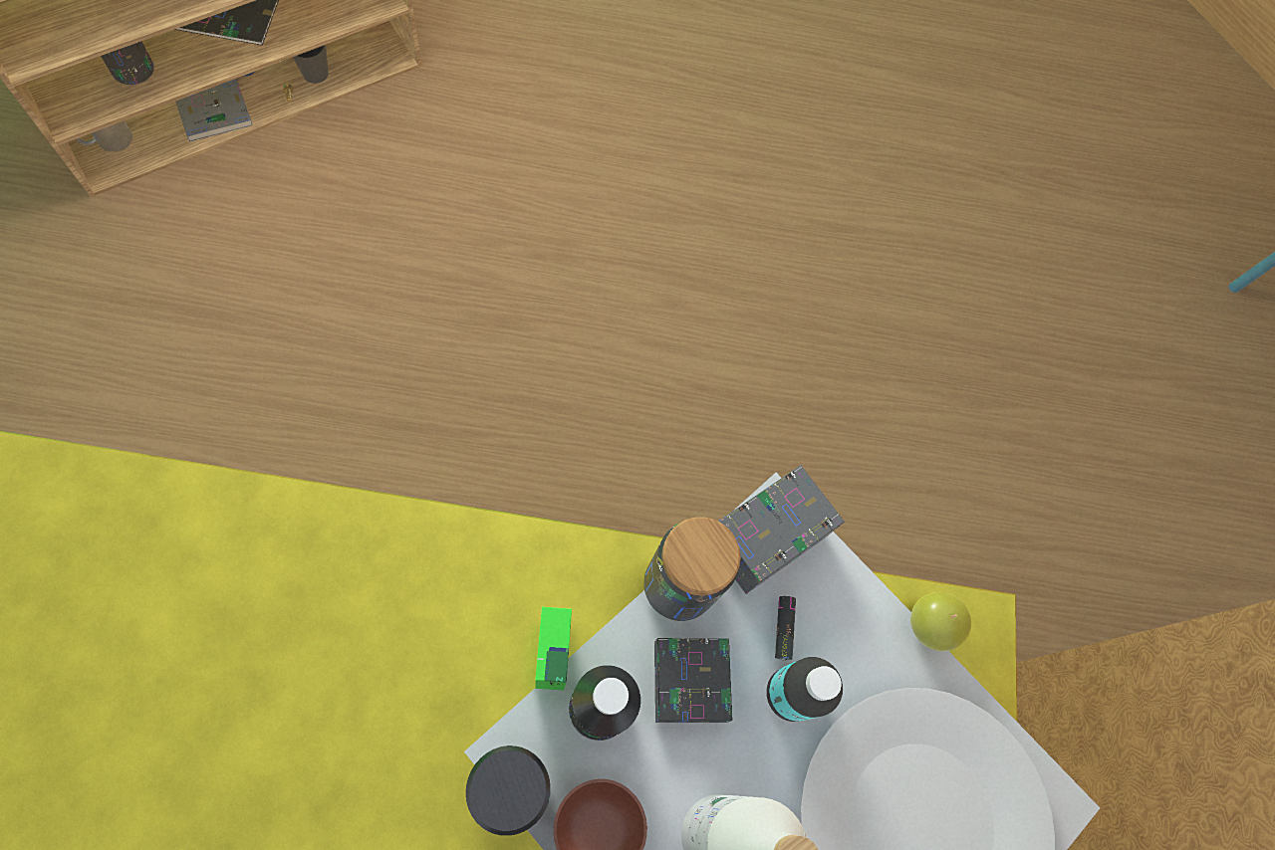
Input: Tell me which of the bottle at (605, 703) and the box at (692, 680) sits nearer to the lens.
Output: the bottle
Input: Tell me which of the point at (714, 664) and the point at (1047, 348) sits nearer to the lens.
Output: the point at (714, 664)
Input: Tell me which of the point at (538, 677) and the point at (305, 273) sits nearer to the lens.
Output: the point at (538, 677)
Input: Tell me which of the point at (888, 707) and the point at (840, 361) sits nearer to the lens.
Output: the point at (888, 707)
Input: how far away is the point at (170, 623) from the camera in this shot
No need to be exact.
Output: 37 in
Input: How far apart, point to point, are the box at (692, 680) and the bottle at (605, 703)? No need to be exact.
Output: 7 in
